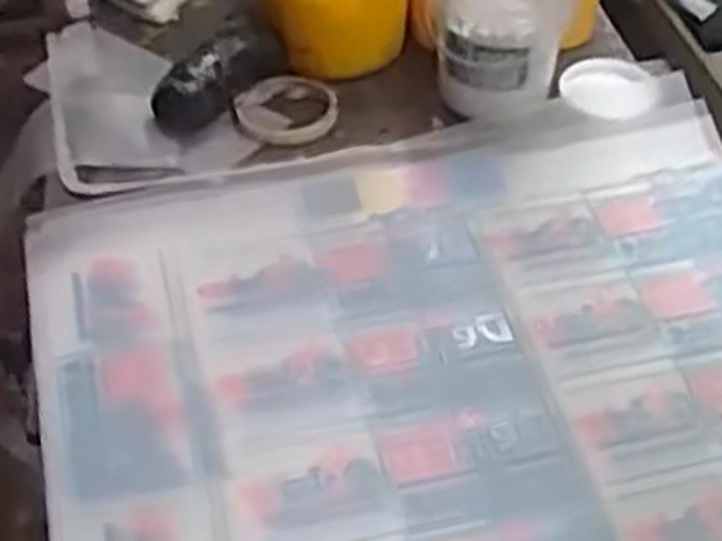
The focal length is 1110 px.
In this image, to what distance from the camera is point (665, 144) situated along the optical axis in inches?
40.90

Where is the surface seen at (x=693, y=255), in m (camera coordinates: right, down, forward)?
(0.279, -0.013, 0.926)

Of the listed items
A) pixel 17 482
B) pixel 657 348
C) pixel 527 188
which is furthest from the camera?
pixel 17 482

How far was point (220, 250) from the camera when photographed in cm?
92.7

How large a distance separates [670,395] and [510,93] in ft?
1.155

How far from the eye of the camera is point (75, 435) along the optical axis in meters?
0.796

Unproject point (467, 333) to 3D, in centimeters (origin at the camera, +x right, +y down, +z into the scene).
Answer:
(8.3, 4.9, 85.9)

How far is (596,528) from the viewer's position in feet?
2.420

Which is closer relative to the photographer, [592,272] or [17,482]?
[592,272]

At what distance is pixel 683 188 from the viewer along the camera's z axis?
1007 mm

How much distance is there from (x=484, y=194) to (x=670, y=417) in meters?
0.279

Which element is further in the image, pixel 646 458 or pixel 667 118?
pixel 667 118

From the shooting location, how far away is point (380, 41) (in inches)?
41.77

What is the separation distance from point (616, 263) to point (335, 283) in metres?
0.236

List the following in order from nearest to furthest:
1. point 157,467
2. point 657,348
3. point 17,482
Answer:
point 157,467
point 657,348
point 17,482

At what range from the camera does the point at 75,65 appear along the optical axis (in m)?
1.121

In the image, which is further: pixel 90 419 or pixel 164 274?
pixel 164 274

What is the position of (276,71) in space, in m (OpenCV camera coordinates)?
(-0.079, -0.186, 1.085)

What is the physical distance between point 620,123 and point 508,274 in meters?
0.240

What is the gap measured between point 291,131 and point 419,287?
0.233 meters

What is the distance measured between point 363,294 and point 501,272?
0.118 meters

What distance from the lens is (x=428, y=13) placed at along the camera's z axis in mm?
1108

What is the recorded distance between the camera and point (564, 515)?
2.449 ft
